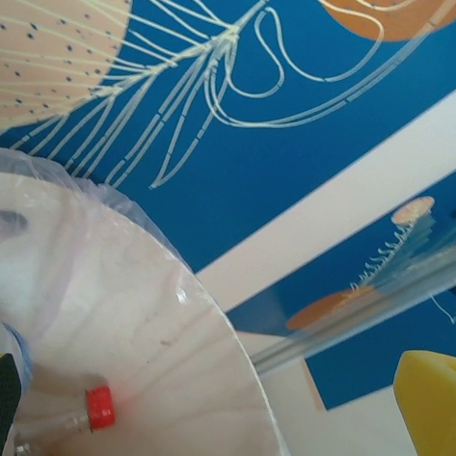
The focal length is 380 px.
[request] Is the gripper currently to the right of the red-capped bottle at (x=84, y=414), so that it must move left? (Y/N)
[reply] Y
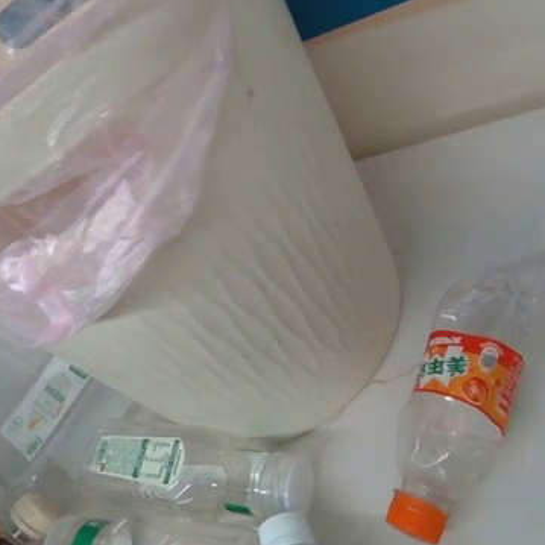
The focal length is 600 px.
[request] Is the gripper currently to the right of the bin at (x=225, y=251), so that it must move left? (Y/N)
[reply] Y
